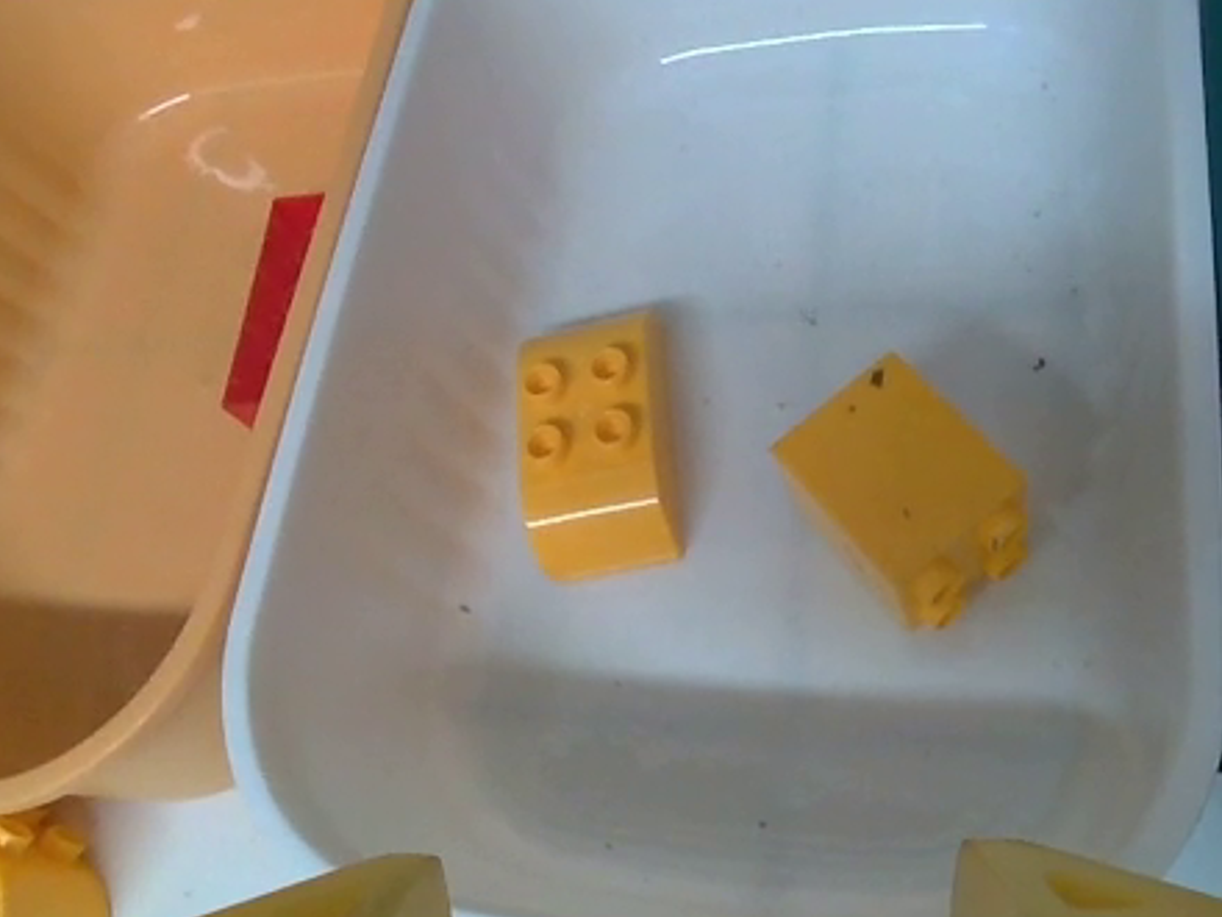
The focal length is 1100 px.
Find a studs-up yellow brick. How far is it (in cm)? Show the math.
Location: (598, 443)
Endpoints: (577, 328), (608, 571)
Size in the image = √((608 − 577)² + (571 − 328)²) = 245 px
Physical size ≈ 5.8 cm
Depth = focal length × physical size / size in the image = 1100 × 5.8 / 245 = 26.0 cm
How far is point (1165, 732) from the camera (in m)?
0.15
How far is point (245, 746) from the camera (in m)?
0.19
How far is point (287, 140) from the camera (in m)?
0.34
